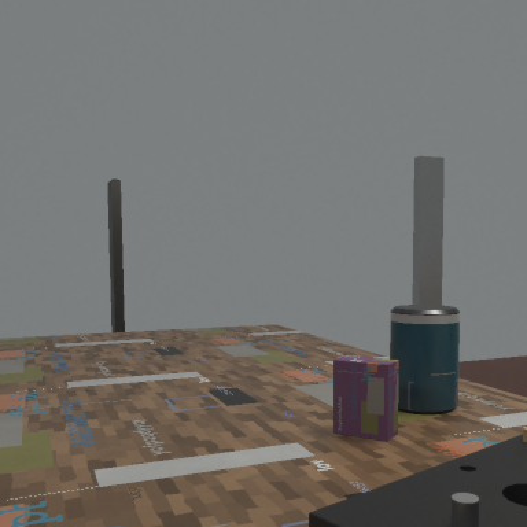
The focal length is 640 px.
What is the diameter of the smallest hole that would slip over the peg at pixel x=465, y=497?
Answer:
0.5 in
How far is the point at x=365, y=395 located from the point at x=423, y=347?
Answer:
4.3 in
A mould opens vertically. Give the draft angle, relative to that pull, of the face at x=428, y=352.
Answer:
0 degrees
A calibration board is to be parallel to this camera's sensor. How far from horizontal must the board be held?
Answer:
89 degrees
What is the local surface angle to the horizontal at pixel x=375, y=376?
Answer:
90 degrees
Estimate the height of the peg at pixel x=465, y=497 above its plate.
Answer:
0.5 in
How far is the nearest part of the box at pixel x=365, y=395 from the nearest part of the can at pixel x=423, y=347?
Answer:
2.9 in
